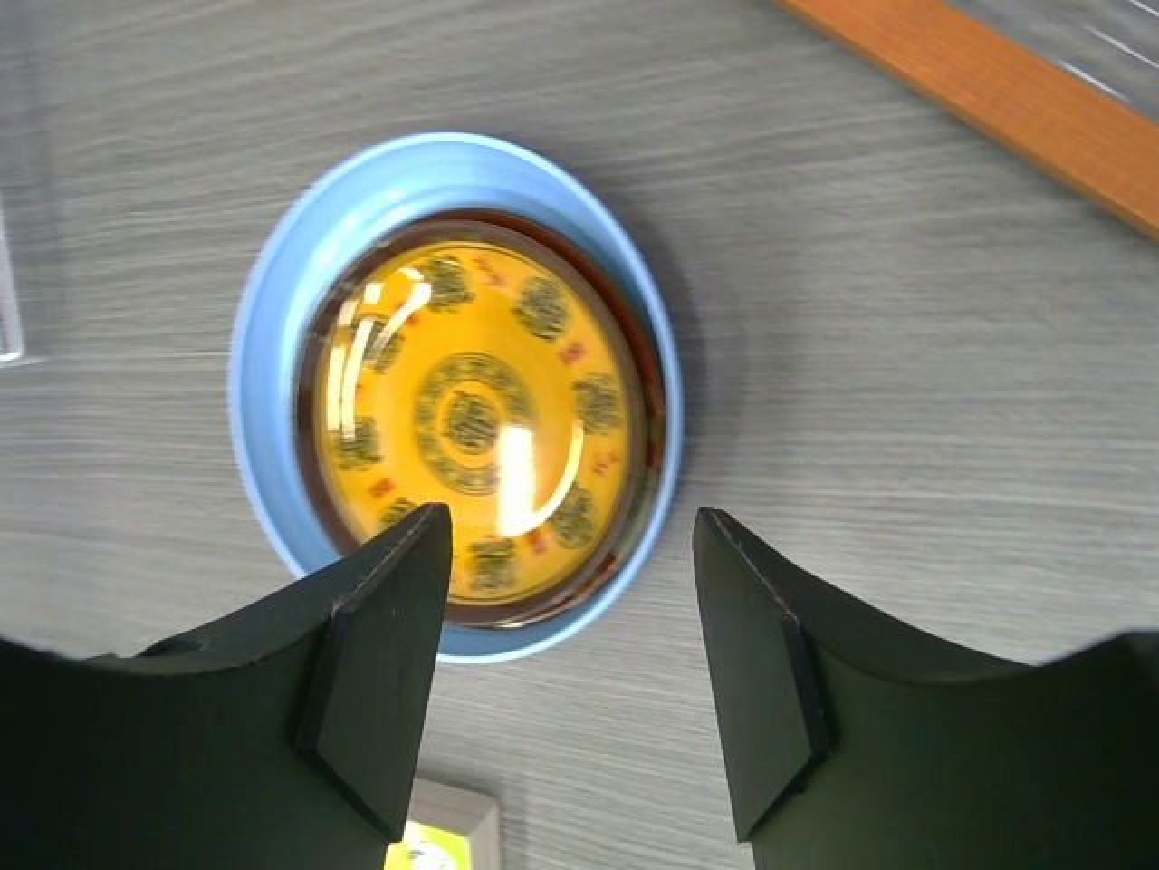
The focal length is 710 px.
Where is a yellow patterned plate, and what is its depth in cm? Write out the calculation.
Pixel: (468, 379)
Edge pixels: (471, 220), (471, 624)
Span in pixels = 624 - 220 = 404 px
Real span ≈ 15.1 cm
Depth = focal length · real span / span in pixels = 710 · 15.1 / 404 = 26.5 cm
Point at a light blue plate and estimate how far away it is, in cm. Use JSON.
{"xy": [408, 180], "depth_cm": 27.0}
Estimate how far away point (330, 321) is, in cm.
28.2
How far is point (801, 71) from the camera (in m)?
0.229
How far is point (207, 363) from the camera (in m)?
0.345
